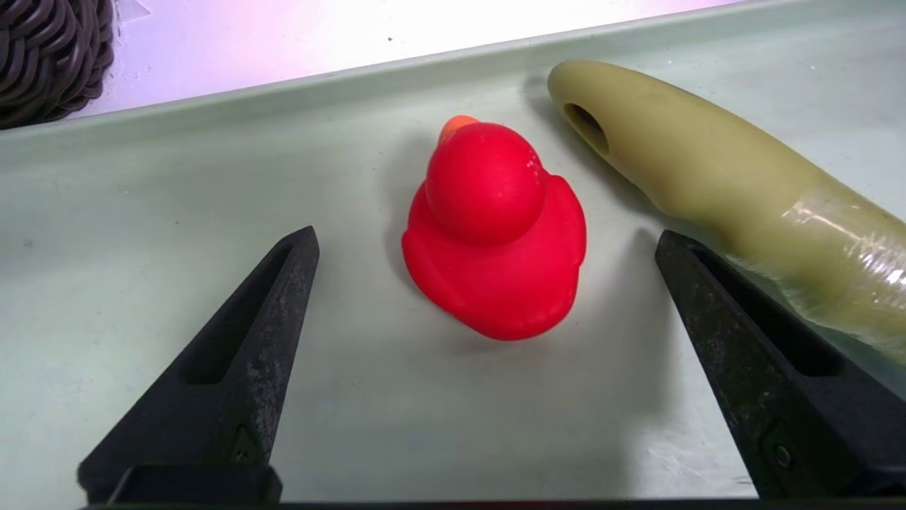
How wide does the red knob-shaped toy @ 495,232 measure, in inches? 1.8 in
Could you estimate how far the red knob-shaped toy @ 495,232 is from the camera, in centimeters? 9.9 cm
